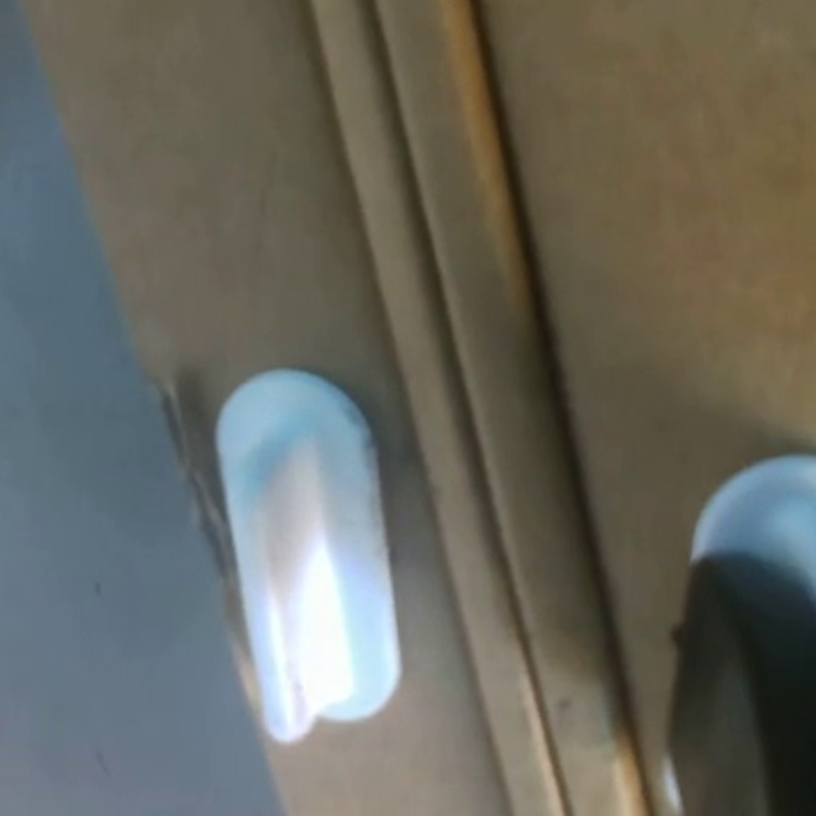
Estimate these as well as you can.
[request] I'd like to know the width of the white oval handle.
[reply] About 14 millimetres, judging by the image.
[request] depth from camera for the brown shoe box
[reply] Roughly 118 millimetres from the viewpoint.
[request] the depth at the white oval handle?
[reply] I'd estimate 126 millimetres.
